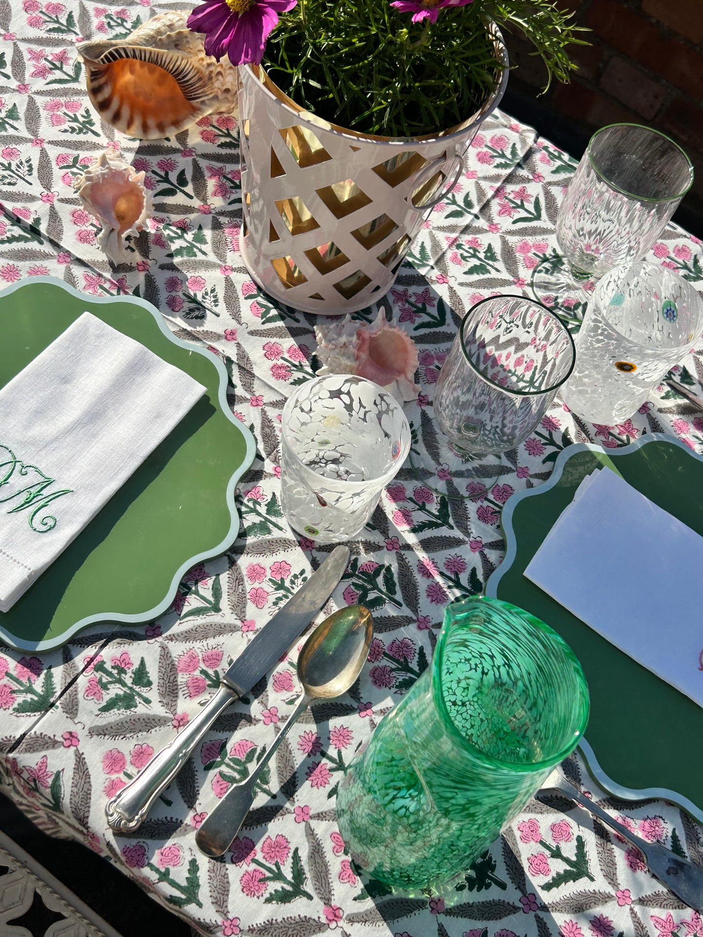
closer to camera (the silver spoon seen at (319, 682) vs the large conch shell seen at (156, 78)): silver spoon
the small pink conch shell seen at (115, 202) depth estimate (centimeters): 88
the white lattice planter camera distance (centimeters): 78
